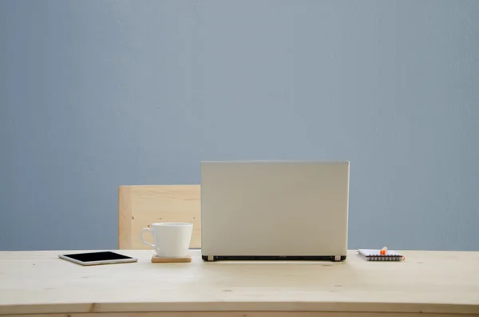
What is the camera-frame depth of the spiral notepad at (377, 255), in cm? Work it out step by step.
Edges: (359, 254), (402, 255)
Physical span across the view ≈ 10.6 cm
Apparent span = √((402 − 359)² + (255 − 254)²) = 43 px
Focal length ≈ 1080 px
Distance from the camera = focal length × physical span / apparent span = 1080 × 10.6 / 43 = 266.2 cm
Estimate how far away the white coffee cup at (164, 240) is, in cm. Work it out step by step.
Edges: (139, 236), (191, 236)
Physical span across the view ≈ 12.5 cm
Apparent span = 191 − 139 = 52 px
Distance from the camera = focal length × physical span / apparent span = 1080 × 12.5 / 52 = 259.6 cm
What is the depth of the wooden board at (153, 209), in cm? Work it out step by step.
Edges: (118, 218), (201, 218)
Physical span across the view ≈ 24.1 cm
Apparent span = 201 − 118 = 83 px
Distance from the camera = focal length × physical span / apparent span = 1080 × 24.1 / 83 = 313.6 cm
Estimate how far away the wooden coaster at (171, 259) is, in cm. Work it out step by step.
Edges: (151, 259), (191, 259)
Physical span across the view ≈ 9.7 cm
Apparent span = 191 − 151 = 40 px
Distance from the camera = focal length × physical span / apparent span = 1080 × 9.7 / 40 = 261.9 cm
